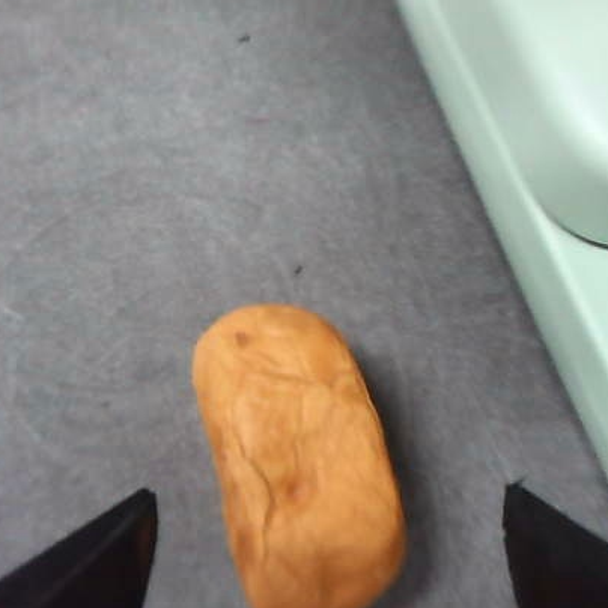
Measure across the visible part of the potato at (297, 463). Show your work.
True span ≈ 4.5 cm
Edges: (218, 481), (386, 444)
Span in the image = √((386 - 218)² + (481 - 444)²) = 172 px
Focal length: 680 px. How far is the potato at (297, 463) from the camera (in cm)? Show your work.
Depth = focal length × true span / span in the image = 680 × 4.5 / 172 = 17.8 cm
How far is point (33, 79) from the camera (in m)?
0.275
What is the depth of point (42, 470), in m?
0.218
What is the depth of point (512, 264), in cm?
21.8
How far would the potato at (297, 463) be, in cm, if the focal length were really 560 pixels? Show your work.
Depth = focal length × true span / span in the image = 560 × 4.5 / 172 = 14.7 cm
